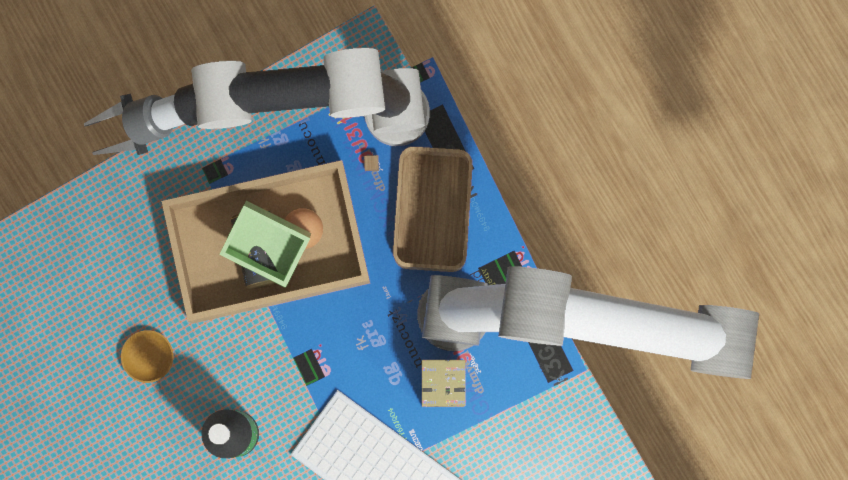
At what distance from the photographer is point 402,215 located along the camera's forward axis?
3523mm

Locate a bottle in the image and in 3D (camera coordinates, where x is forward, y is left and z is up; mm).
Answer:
(230, 434), at (3227, 293, -295)

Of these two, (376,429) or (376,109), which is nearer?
(376,109)

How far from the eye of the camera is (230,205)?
3.524 meters

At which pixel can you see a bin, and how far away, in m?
(432, 209), 3.524 m

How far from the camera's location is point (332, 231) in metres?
3.521

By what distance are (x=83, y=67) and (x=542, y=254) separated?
3.403ft

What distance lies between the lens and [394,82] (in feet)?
10.804

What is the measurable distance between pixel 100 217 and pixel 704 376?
145.6 centimetres

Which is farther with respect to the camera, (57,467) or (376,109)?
(57,467)

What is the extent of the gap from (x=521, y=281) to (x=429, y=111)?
0.632m

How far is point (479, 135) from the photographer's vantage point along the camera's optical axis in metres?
4.449

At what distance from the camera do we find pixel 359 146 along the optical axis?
3.536 metres

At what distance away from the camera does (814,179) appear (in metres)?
4.441

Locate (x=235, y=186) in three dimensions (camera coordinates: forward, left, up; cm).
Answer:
(345.5, 30.6, 8.7)

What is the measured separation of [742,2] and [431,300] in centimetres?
143.6

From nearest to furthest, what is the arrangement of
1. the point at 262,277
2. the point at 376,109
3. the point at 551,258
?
the point at 376,109
the point at 262,277
the point at 551,258

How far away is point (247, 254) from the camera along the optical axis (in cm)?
345.4

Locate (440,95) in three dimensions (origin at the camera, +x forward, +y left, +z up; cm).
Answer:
(354.4, -2.7, 24.1)
